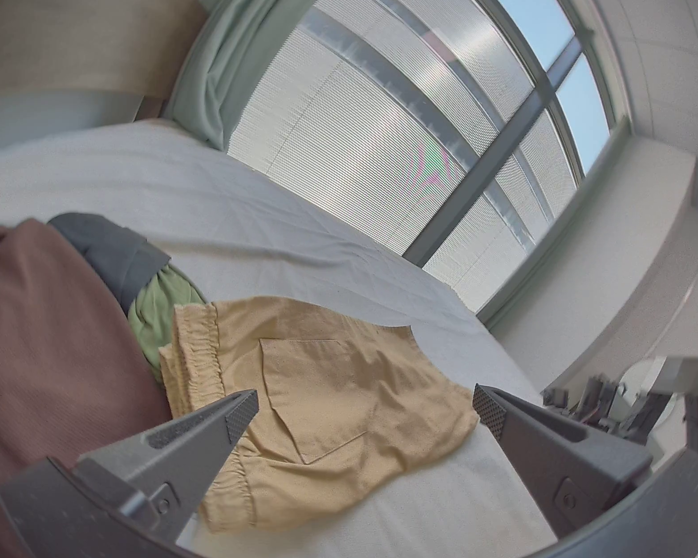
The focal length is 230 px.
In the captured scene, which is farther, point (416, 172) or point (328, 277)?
point (416, 172)

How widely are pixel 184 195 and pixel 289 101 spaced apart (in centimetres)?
76.7

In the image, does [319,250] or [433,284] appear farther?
[433,284]

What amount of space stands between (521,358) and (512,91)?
1.996 meters

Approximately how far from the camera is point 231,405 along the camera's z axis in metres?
0.075

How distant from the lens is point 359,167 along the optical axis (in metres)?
1.131

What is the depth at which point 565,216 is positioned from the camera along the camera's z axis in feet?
4.716

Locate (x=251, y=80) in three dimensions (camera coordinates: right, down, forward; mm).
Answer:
(-397, -781, 697)

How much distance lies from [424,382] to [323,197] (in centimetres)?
105.1

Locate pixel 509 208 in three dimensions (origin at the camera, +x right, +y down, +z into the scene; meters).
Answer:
(1.165, -0.518, 1.409)

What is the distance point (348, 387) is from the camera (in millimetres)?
276

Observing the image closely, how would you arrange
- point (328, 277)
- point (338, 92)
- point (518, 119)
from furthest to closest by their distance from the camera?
point (518, 119), point (338, 92), point (328, 277)

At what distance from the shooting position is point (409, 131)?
1.070m

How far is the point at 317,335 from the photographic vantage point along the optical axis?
0.285 m

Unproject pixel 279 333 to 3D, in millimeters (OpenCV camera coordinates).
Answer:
(-73, 58, 236)

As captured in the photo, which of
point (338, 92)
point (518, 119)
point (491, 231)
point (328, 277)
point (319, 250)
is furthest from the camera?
point (491, 231)

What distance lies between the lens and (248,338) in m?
0.192

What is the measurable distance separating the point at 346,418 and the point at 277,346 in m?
0.106

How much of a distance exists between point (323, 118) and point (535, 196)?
163.1 centimetres

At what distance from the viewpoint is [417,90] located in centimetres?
95.1

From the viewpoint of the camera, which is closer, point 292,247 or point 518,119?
point 292,247

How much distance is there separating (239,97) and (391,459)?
117.2 cm

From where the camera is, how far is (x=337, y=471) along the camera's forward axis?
0.159 meters
